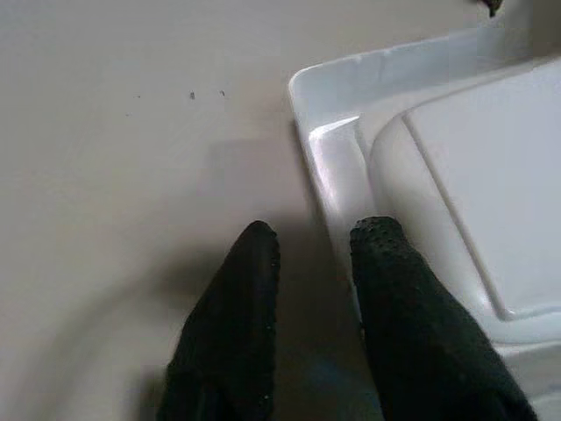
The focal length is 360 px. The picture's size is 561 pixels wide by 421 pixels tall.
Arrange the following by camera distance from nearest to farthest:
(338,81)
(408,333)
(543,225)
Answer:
1. (408,333)
2. (543,225)
3. (338,81)

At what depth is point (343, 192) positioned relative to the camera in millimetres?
131

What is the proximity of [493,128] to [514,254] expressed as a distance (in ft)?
0.124

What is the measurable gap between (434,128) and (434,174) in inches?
0.57

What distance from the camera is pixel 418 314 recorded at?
0.203 ft

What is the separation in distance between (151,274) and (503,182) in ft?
0.370

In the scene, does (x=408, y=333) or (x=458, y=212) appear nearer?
(x=408, y=333)

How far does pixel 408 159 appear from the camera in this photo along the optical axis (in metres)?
0.104

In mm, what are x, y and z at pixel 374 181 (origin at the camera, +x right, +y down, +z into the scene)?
(29, -9, 115)

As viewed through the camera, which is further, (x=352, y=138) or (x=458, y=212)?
(x=352, y=138)

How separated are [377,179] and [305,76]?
54 mm

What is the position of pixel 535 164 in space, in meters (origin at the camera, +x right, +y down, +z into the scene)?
(0.070, -0.012, 0.097)

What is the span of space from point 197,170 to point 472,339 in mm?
115

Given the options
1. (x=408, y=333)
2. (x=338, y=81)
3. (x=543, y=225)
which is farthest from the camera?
(x=338, y=81)

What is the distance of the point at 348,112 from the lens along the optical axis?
0.485ft

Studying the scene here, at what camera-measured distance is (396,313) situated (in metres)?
0.064

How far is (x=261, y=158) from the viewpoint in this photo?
15.0 cm

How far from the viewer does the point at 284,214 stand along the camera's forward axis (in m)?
0.138

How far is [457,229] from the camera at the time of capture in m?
0.095

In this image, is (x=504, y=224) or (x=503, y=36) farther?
(x=503, y=36)

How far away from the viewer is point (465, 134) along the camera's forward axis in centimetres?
10.3

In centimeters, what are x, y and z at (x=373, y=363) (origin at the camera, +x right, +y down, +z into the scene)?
(1.7, 3.0, 6.8)
